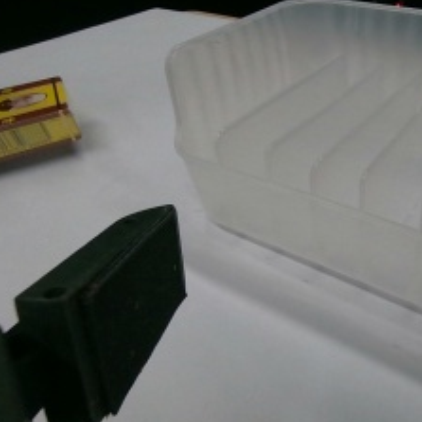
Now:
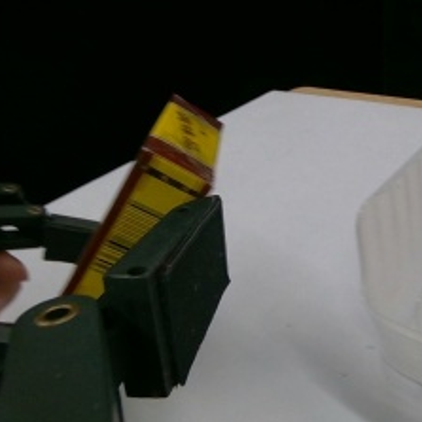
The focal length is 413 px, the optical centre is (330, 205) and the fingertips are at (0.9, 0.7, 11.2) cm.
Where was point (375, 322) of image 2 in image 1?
[190, 173]
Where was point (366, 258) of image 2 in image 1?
[181, 105]
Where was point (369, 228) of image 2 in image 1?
[184, 74]
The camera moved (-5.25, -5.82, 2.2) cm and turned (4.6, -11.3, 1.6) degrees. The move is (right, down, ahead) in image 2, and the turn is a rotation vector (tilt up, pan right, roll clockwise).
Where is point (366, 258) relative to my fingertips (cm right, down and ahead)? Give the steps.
Same point in image 1: (181, 105)
Lens distortion: small
Without the rotation = (181, 105) rotated by (-4.6, 11.3, -1.6) degrees = (267, 146)
Parallax in y = 146 − 258 = -112 px
Pixels from centre = 146 − 205 = -59 px
Depth = (focal length × move down − pixels from centre × move ahead) ÷ parallax = (413 × (-5.82) − (-59) × 2.2) ÷ (-112) = (-2403.66 − (-129.8)) ÷ (-112) = -2273.86 ÷ (-112) = 20.3 cm
Right of the camera = (x − centre x) × depth ÷ focal length = (366 − 330) × 20.3 ÷ 413 = 1.8 cm
Down from the camera = (y − centre y) × depth ÷ focal length = (258 − 205) × 20.3 ÷ 413 = 2.6 cm
From the fingertips = (right, down, depth) − fingertips = (1.8, 2.6, 20.3) − (0.9, 0.7, 11.2) = (0.9, 1.9, 9.1) cm
If I closed now, would that point be between the fingertips? no
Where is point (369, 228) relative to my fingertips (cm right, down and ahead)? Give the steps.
Same point in image 1: (184, 74)
Lens distortion: small
Without the rotation = (184, 74) rotated by (-4.6, 11.3, -1.6) degrees = (270, 118)
Parallax in y = 118 − 228 = -110 px
Pixels from centre = 118 − 205 = -87 px
Depth = (focal length × move down − pixels from centre × move ahead) ÷ parallax = (413 × (-5.82) − (-87) × 2.2) ÷ (-110) = (-2403.66 − (-191.4)) ÷ (-110) = -2212.26 ÷ (-110) = 20.1 cm
Right of the camera = (x − centre x) × depth ÷ focal length = (369 − 330) × 20.1 ÷ 413 = 1.9 cm
Down from the camera = (y − centre y) × depth ÷ focal length = (228 − 205) × 20.1 ÷ 413 = 1.1 cm
From the fingertips = (right, down, depth) − fingertips = (1.9, 1.1, 20.1) − (0.9, 0.7, 11.2) = (1.0, 0.4, 8.9) cm
If I closed now, would that point be between the fingertips? no
